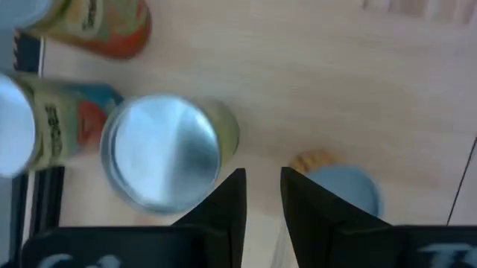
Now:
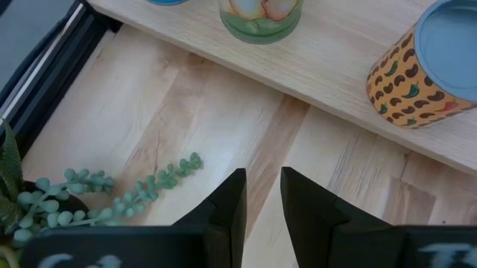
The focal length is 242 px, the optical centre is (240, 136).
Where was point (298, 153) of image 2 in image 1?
[250, 222]
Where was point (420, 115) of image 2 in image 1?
hidden
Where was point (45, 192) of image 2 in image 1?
out of view
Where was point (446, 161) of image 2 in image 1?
hidden
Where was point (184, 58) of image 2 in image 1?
hidden
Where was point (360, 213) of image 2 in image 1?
on the gripper
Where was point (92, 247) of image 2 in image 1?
on the gripper
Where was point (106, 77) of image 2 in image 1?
[85, 192]
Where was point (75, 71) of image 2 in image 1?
[59, 195]
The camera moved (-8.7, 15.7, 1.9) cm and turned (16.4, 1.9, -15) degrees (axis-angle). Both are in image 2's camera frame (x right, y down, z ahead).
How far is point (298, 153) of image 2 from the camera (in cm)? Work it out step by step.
Same point in image 1: (250, 222)
Lens distortion: small
Without the rotation = (250, 222) rotated by (-16.4, -1.9, 15) degrees = (207, 309)
Disparity in y = 309 − 153 = 156 px
Pixels from centre = 309 − 136 = 173 px
Depth = (focal length × move down − pixels from centre × move ahead) / disparity = (242 × 15.7 − 173 × 1.9) / 156 = (3799.4 − 328.7) / 156 = 3470.7 / 156 = 22.2 cm
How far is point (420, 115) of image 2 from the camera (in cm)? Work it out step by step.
Same point in image 1: hidden, so can't triangulate
Estimated depth ≈ 15.0 cm
